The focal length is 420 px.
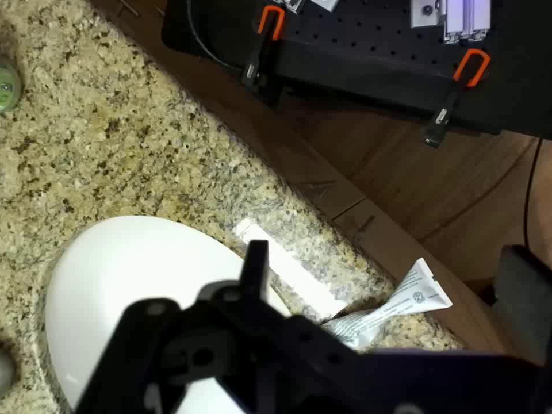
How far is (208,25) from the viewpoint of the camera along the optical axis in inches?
20.69

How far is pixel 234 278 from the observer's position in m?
0.481

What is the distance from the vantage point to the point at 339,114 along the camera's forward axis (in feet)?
4.329

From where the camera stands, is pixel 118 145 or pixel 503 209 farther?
pixel 503 209

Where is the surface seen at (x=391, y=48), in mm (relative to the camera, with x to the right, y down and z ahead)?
(126, -173, 451)

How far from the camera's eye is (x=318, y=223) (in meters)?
0.447

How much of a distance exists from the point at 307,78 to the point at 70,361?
472mm

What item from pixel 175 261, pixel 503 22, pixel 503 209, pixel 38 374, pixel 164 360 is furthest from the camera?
pixel 503 209

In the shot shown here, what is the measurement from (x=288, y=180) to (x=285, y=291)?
0.404 feet

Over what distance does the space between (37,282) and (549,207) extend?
1.216m

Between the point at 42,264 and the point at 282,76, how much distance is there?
0.387 meters

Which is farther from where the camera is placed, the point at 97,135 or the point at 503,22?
the point at 97,135

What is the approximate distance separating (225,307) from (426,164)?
4.055ft

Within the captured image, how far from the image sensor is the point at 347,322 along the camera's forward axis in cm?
41.7

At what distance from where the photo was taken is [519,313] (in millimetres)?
138

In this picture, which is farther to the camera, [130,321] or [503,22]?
[503,22]

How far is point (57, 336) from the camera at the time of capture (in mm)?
576

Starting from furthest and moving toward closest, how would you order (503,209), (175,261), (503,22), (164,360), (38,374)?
(503,209), (38,374), (175,261), (503,22), (164,360)

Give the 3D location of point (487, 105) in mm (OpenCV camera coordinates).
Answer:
(217, -104, 417)

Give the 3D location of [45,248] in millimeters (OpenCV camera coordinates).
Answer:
(-292, 53, 563)

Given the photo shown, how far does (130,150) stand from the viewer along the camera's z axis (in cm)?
51.1

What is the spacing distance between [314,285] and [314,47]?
0.270m

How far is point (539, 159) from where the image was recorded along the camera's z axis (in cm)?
112.5
